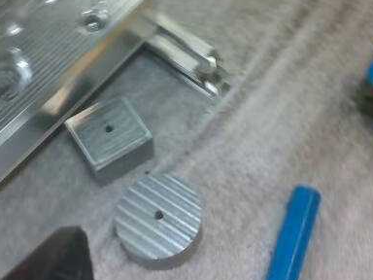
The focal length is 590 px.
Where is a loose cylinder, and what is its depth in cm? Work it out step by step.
Position in the image: (292, 237)
Endpoints: (277, 237), (307, 246)
Span in the image = sqrt((307 - 277)^2 + (246 - 237)^2) = 31 px
Physical span ≈ 1.8 cm
Depth = focal length * physical span / span in the image = 590 * 1.8 / 31 = 34.3 cm
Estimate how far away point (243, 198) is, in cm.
37.3
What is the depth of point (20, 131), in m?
0.338
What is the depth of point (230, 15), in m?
0.445
